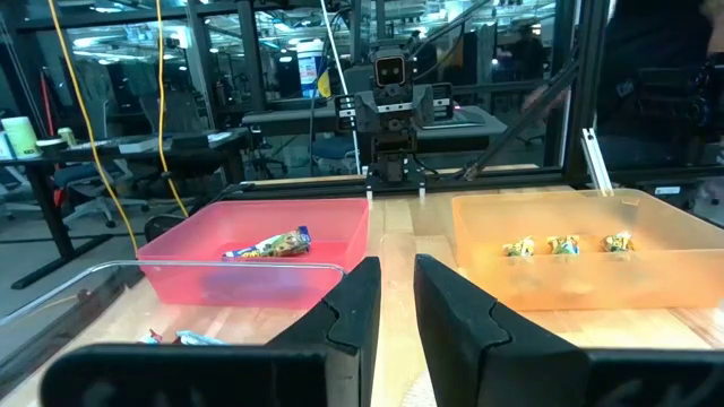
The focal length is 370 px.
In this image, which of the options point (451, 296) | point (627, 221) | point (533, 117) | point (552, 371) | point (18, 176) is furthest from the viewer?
point (18, 176)

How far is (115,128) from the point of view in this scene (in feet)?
5.969

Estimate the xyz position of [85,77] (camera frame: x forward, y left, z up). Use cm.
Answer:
(194.1, 150.0, 69.5)

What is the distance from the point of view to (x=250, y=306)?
423 millimetres

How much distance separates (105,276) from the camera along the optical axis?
1.510ft

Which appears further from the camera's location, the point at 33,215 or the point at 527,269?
the point at 33,215

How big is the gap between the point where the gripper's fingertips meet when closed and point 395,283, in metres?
0.352

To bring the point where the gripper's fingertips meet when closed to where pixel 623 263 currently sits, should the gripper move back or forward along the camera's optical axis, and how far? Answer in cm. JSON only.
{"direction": "forward", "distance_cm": 23.9}

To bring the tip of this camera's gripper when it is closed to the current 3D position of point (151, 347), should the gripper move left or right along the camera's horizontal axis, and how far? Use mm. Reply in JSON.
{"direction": "left", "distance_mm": 31}

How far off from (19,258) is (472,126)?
7.886ft

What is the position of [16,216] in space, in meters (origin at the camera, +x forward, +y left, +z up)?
(2.487, 2.393, -0.066)

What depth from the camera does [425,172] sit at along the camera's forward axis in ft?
2.724

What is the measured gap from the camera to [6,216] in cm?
250.0

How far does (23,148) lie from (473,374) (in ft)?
6.227

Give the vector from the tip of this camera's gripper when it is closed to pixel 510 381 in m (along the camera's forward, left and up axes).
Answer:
(-0.060, -0.010, -0.005)

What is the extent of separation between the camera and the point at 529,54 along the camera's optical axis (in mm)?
2981

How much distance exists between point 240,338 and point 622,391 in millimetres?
389

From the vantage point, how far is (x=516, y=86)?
116.69 inches

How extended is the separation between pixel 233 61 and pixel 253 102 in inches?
66.28

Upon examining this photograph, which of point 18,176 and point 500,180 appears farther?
point 18,176

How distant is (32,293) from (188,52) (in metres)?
1.620

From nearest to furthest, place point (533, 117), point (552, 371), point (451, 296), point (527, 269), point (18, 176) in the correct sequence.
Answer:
point (552, 371), point (451, 296), point (527, 269), point (533, 117), point (18, 176)

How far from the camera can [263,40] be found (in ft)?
3.635

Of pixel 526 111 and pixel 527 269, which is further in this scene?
pixel 526 111

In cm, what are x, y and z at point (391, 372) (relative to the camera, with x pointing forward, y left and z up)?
(31.9, -2.3, -14.5)

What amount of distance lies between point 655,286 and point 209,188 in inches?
75.54

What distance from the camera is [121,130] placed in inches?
71.80
